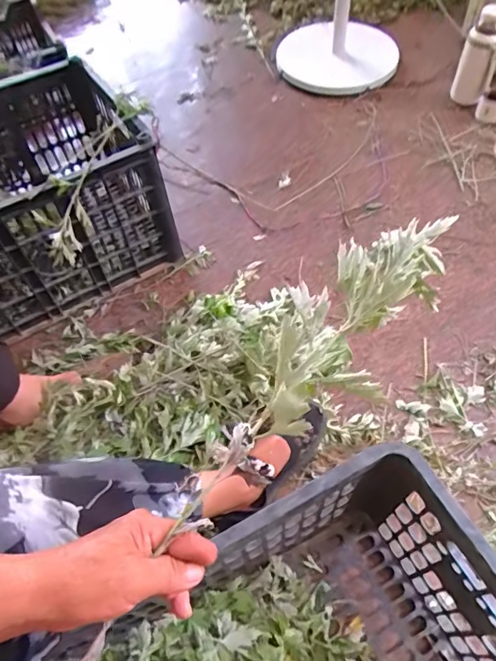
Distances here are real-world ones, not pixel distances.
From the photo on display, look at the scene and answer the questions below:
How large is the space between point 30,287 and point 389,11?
138.6 cm

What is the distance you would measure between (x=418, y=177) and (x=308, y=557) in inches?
34.13

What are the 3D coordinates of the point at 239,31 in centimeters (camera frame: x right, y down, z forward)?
(-2.4, -83.8, 138.5)

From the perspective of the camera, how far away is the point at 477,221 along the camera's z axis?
1029 millimetres

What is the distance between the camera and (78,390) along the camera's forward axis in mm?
718

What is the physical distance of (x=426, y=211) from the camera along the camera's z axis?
3.437 ft

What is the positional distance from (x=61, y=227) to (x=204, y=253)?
359mm

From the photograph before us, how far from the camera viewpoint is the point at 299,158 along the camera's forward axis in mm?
1127

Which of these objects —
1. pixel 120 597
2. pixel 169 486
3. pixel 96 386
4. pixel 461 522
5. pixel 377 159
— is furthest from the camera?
pixel 377 159

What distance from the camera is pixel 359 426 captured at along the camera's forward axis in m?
0.78

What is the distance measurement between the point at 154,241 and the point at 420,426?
0.61 meters

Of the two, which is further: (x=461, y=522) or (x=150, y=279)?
(x=150, y=279)

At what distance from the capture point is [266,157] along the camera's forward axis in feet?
3.73

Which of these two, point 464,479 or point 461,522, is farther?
point 464,479

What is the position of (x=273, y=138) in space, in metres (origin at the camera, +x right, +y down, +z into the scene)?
(0.061, -0.452, 1.149)

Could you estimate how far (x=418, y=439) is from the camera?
30.02 inches

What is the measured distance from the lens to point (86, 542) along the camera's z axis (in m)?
0.30

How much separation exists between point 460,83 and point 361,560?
1.16 m

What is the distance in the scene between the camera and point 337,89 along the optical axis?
4.172 ft

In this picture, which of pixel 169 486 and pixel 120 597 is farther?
pixel 169 486

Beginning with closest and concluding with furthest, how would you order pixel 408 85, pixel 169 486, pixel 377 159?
pixel 169 486, pixel 377 159, pixel 408 85

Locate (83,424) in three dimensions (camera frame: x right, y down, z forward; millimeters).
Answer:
(-247, 142, 707)

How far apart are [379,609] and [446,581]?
16.7cm
